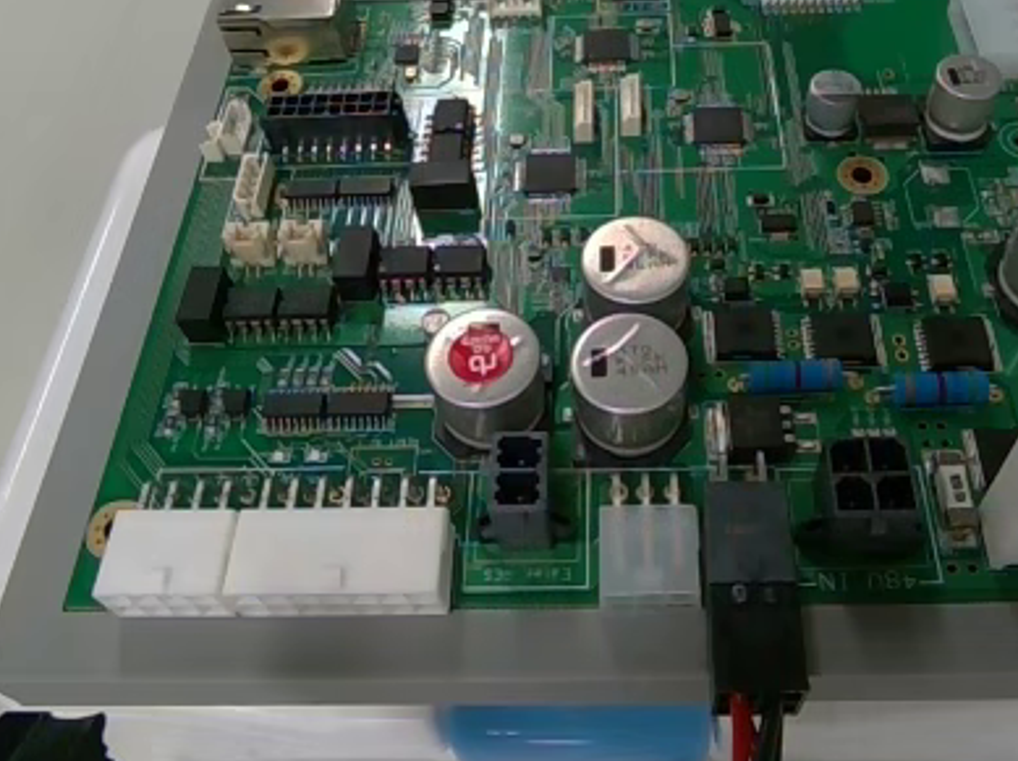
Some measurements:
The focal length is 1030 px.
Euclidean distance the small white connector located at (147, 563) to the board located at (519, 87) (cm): 12
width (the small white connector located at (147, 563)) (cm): 2
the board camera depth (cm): 22
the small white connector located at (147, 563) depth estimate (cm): 15
